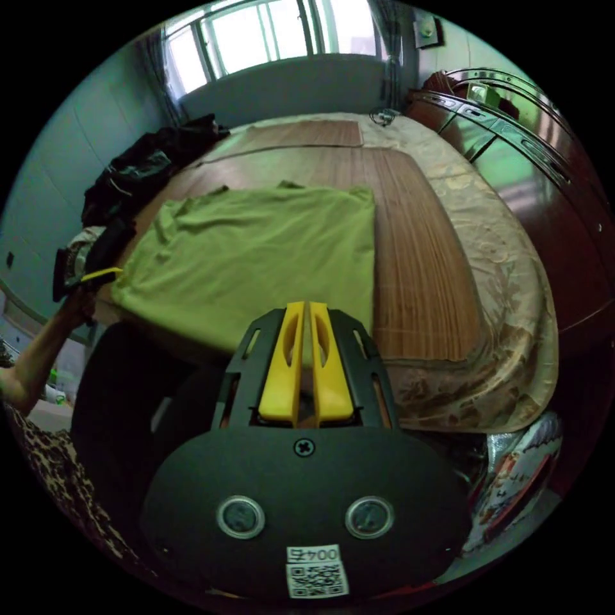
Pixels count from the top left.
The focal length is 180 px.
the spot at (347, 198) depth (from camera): 15 in.
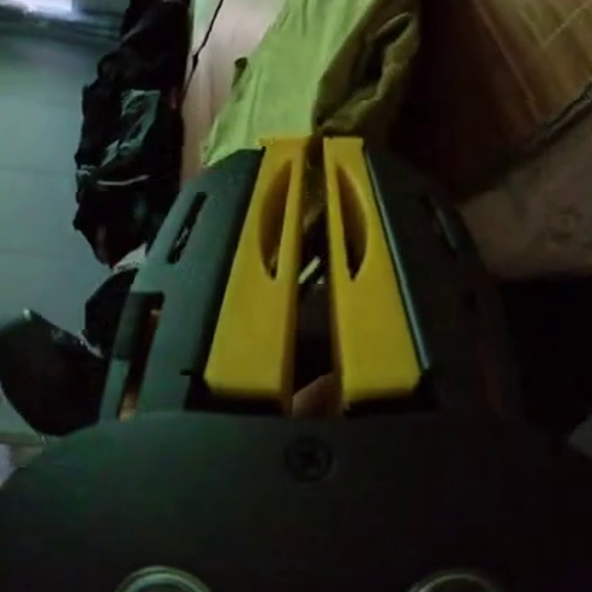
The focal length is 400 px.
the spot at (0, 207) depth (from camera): 98 in.
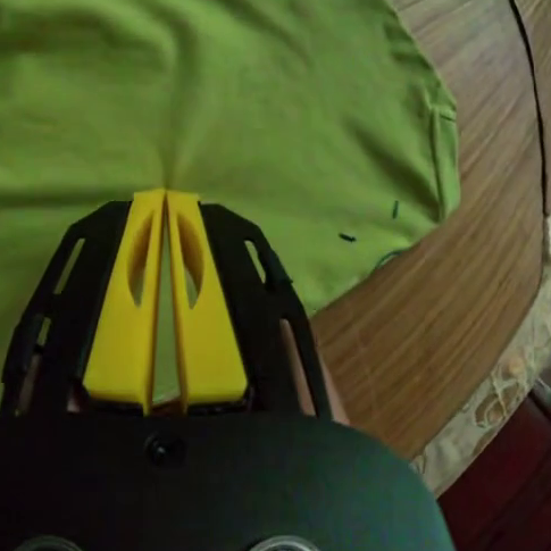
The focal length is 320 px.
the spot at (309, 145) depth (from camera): 9 in.
